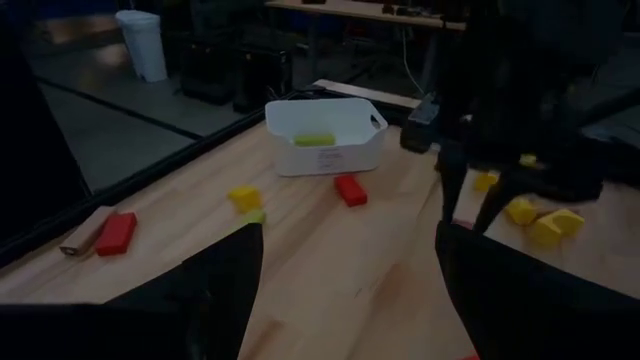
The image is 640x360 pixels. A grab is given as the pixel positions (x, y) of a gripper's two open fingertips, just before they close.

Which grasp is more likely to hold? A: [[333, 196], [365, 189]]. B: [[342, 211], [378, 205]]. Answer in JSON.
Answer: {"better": "A", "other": "misses"}

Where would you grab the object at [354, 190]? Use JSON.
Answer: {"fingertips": [[326, 194], [371, 190]]}

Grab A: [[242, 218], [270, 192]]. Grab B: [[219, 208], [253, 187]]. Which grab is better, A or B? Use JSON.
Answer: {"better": "B", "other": "slips"}

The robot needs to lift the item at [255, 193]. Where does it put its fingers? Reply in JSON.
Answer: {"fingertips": [[223, 208], [269, 194]]}

